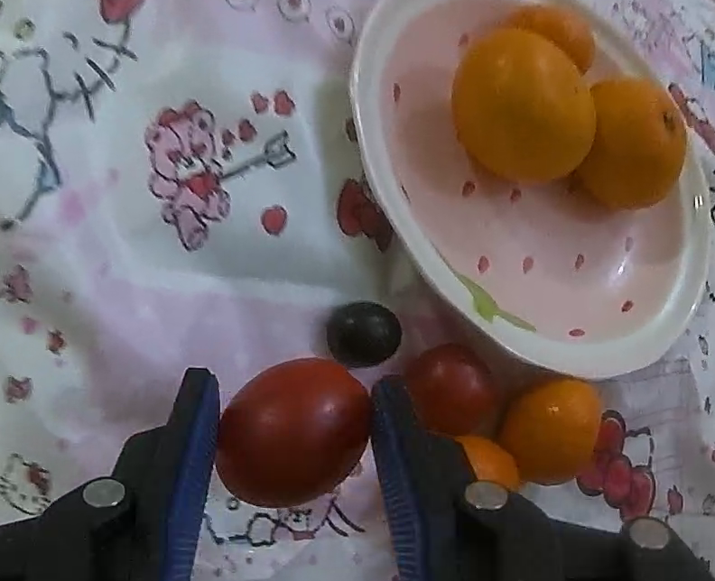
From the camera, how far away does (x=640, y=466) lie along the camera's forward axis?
0.225 m

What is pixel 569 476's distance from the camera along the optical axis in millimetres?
190

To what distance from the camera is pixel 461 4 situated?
0.231m

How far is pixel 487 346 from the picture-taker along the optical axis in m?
0.209

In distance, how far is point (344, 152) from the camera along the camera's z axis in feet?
0.657

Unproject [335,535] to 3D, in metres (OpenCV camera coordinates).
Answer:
(-0.006, 0.086, 0.182)

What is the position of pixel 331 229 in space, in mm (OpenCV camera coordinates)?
(-9, -21, 193)

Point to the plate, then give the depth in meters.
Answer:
[633,339], 0.219 meters

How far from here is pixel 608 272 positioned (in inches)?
9.70

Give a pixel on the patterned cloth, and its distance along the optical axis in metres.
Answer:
(19,141), 0.146 metres

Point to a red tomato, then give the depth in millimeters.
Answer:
(294, 431), 112 millimeters

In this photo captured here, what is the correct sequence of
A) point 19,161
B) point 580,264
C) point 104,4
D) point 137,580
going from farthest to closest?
point 580,264
point 104,4
point 19,161
point 137,580

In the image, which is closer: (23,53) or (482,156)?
(23,53)

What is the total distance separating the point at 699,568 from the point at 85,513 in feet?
0.297

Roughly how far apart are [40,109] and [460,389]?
17.0 centimetres

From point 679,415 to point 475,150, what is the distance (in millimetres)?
160

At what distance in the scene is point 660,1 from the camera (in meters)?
0.301

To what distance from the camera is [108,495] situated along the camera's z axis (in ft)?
0.247

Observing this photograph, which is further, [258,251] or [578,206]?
[578,206]

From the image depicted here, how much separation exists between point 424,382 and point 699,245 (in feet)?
0.546
